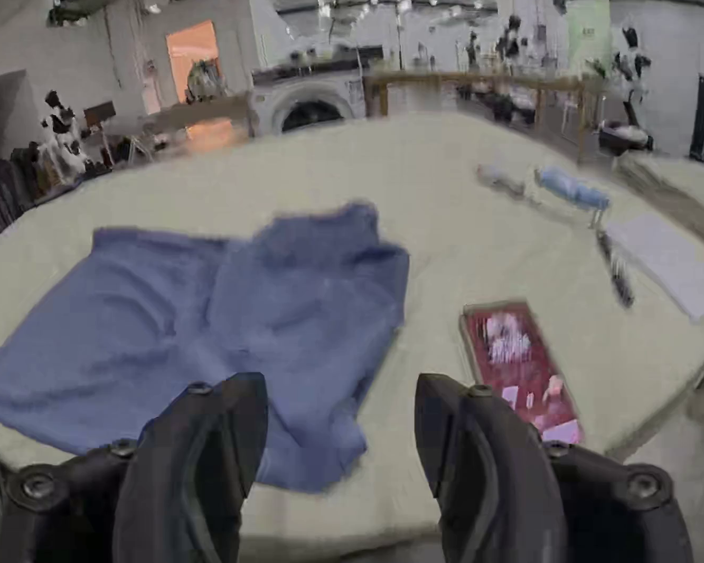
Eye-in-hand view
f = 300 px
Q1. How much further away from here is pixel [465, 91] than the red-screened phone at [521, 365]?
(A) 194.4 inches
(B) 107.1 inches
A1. (A)

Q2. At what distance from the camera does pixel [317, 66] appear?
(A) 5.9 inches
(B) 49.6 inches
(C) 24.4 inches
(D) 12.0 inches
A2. (B)

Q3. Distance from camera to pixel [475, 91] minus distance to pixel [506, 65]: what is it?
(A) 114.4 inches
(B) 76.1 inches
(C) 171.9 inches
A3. (B)

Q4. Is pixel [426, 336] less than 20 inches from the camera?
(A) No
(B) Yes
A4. (B)

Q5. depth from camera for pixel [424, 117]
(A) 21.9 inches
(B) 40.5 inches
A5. (B)

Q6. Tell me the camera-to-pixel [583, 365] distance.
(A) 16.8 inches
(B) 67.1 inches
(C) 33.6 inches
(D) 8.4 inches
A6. (D)

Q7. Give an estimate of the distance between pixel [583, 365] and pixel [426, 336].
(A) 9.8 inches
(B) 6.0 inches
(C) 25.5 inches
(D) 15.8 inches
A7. (B)

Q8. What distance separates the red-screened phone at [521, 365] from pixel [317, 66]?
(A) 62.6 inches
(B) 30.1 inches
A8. (A)

